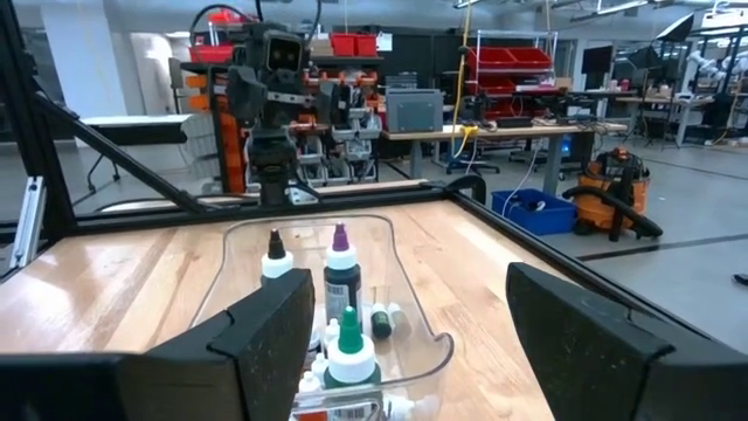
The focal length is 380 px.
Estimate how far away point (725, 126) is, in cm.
444.9
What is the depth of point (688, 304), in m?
1.77
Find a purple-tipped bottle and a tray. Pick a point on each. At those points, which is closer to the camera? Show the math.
Purple-tipped bottle: pixel (341, 263), depth ≈ 28.2 cm
Tray: pixel (414, 354), depth ≈ 35.7 cm
Compare the depths: 28.2 < 35.7
Closer: purple-tipped bottle
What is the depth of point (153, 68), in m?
4.38
